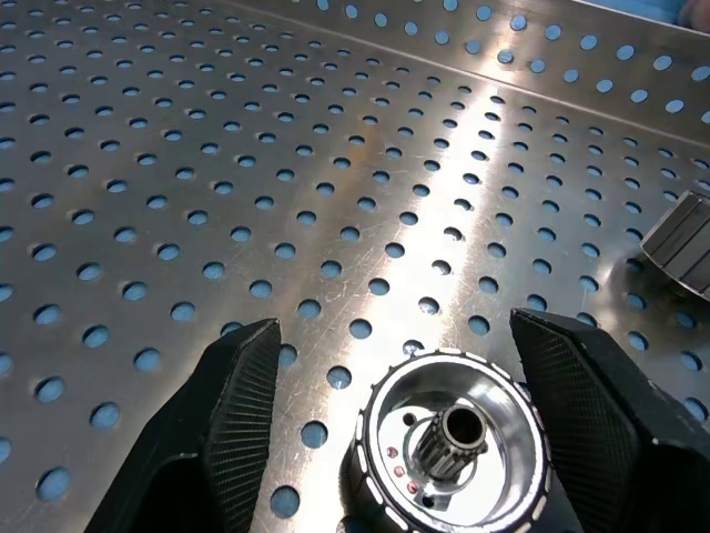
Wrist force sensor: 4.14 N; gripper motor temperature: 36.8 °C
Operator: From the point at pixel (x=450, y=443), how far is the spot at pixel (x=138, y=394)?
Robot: I'd say 8.8 cm.
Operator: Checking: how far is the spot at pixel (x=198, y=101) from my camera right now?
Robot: It's 21.4 cm away.
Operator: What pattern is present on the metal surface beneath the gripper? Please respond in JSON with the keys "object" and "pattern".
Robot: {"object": "metal surface", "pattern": "regular rows of round holes"}
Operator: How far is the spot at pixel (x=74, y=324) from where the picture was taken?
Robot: Approximately 13.4 cm.
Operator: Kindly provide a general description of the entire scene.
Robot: Two black gripper fingers extend over a shiny metal surface perforated with many round holes. Between them is a cylindrical metal part with a splined, hollow shaft at its centre. A grey ridged object is partly visible at the right edge.
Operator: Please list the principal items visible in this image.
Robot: Perforated metal surface, round metal part with a splined shaft, two black gripper fingers, grey ridged object
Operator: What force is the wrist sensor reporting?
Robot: The wrist sensor is reporting a force of 4.14 N.
